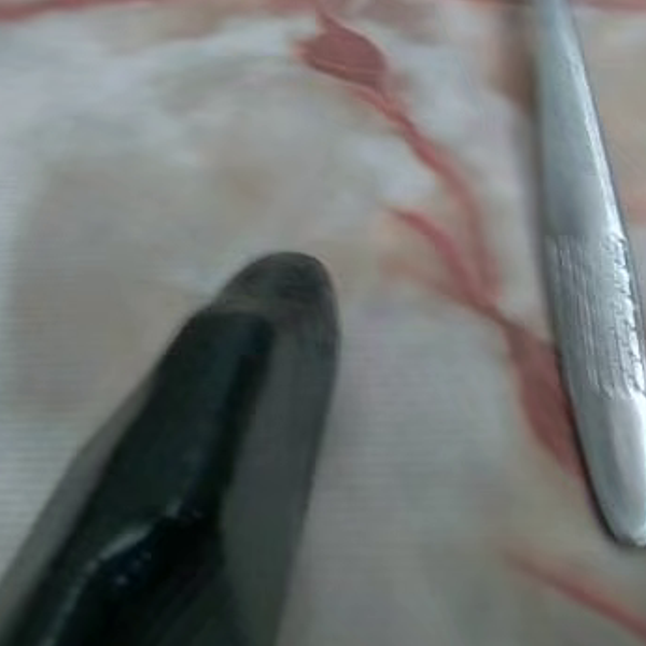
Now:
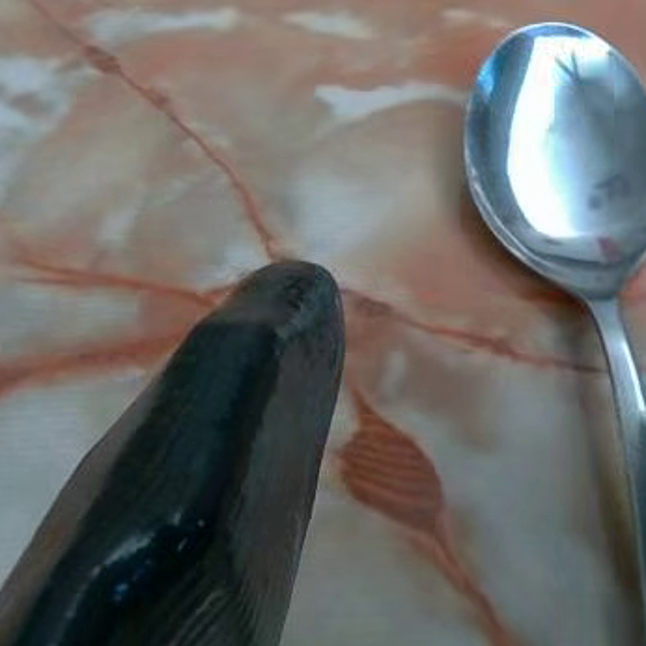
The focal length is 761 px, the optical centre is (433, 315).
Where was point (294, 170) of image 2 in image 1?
out of view
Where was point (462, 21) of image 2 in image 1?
out of view
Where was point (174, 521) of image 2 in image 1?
on the gripper
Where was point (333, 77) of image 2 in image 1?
out of view
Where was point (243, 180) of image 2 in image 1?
out of view
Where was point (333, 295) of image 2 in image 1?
on the gripper
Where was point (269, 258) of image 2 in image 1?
out of view
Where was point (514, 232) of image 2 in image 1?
out of view
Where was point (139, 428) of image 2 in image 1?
on the gripper
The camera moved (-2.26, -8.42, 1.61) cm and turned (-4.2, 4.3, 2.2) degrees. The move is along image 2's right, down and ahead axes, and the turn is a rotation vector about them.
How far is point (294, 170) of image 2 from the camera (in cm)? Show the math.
Same point in image 1: out of view, so can't triangulate
Depth by eye: about 16.1 cm
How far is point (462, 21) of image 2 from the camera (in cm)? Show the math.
Same point in image 1: out of view, so can't triangulate
Depth by eye: about 19.1 cm
